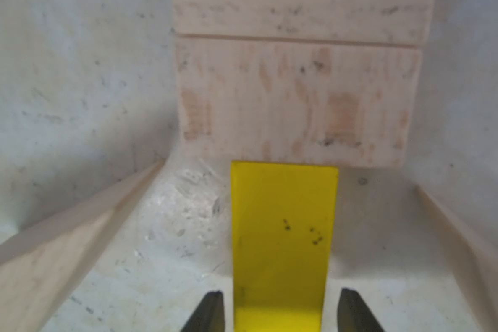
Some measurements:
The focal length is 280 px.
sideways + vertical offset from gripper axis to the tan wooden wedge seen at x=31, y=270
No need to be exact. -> left by 0.07 meters / up by 0.02 meters
